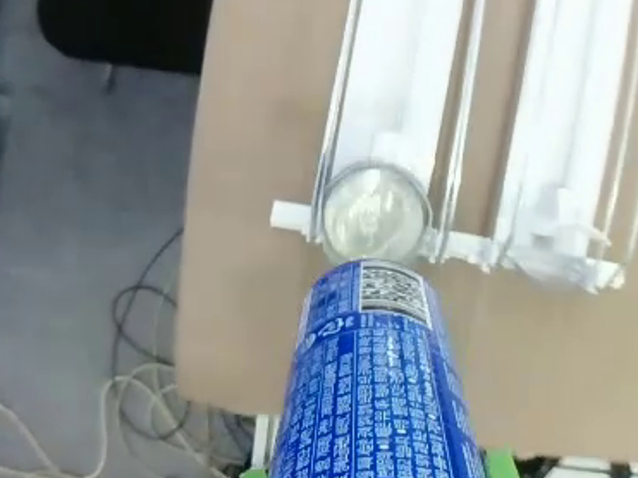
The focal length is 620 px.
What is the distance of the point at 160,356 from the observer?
56.38 inches

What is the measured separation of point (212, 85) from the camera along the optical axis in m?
0.419

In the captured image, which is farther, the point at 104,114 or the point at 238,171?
the point at 104,114

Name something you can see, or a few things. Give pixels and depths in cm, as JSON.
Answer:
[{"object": "white dispenser", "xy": [559, 85], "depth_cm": 38.9}, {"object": "blue Pocari can", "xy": [379, 411], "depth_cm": 12.9}]

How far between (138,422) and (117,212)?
52.0 cm

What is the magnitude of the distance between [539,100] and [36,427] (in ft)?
5.067

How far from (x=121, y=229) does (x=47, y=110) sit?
34.7cm

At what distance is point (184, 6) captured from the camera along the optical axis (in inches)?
35.95

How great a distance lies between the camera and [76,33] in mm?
940

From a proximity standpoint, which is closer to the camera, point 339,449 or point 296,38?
point 339,449

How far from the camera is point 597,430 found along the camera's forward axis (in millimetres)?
427

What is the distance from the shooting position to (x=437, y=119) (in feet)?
1.316

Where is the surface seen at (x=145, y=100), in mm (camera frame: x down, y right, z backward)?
(-318, -392, -1352)

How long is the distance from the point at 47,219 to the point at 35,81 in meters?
0.336

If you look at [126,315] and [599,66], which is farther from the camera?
[126,315]

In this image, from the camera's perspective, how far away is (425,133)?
403 mm

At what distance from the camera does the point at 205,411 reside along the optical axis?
1441mm

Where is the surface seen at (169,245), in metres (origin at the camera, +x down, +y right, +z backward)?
(0.009, -0.341, -1.392)
